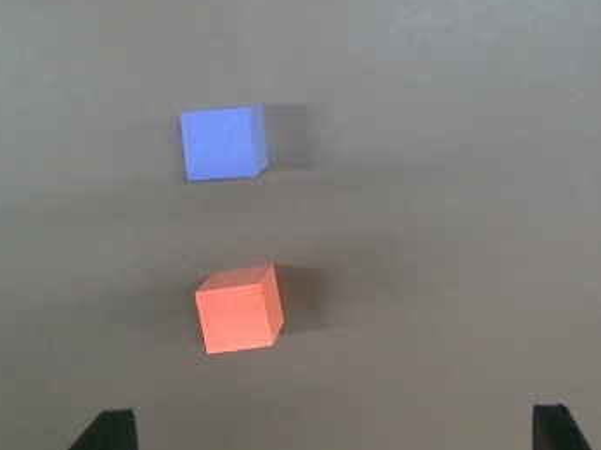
Is the sky-blue block positioned to the left or right of the gripper in this frame? Answer: left
How far forward until the jaws are level with the sky-blue block? [centimeters] Answer: 42.4 cm
